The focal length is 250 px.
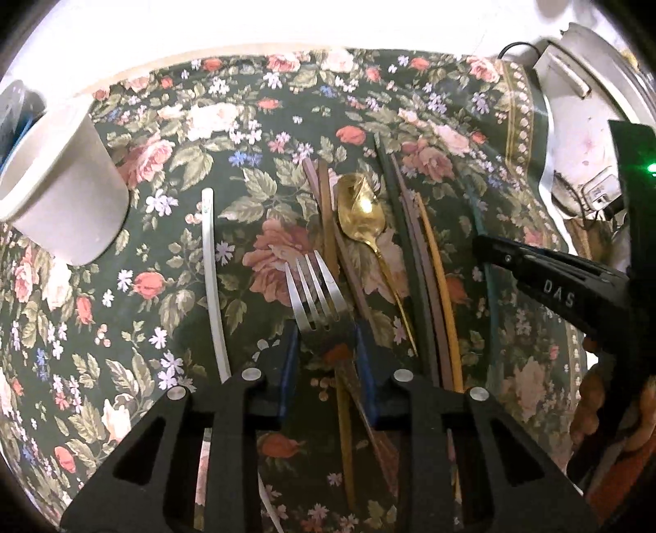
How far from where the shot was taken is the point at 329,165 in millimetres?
188

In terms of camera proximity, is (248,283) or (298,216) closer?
(248,283)

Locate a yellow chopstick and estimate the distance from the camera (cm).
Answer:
[436, 262], 16.2 cm

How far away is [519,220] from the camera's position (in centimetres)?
21.4

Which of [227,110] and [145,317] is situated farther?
[227,110]

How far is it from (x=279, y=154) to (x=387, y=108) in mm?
148

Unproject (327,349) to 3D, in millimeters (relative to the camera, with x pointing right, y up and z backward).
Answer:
(-1, -41, -117)

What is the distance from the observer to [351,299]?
153 millimetres

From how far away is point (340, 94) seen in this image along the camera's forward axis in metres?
0.23

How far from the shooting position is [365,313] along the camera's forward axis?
14.8cm

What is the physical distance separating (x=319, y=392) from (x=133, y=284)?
0.14 m

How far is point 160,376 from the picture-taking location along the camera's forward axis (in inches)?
4.43

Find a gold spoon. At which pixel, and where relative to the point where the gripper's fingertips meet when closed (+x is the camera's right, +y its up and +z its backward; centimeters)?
[363, 213], offset (2.3, 6.8, -3.1)

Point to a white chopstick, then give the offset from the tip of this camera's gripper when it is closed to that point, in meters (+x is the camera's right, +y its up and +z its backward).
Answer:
(213, 279), offset (-0.067, 0.026, -0.007)

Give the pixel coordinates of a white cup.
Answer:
(62, 197)

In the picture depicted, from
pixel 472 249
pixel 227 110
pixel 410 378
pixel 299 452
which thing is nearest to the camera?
pixel 410 378

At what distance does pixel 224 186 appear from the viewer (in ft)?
0.54

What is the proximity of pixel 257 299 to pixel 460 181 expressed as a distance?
0.686 feet

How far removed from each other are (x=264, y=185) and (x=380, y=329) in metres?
0.13

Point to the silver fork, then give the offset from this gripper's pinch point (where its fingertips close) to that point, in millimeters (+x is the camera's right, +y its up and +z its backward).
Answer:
(325, 334), offset (-1, 3, 17)

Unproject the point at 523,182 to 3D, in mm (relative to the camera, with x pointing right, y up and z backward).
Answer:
(267, 113, -255)

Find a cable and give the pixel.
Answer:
(517, 43)

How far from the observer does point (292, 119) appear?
0.20 meters
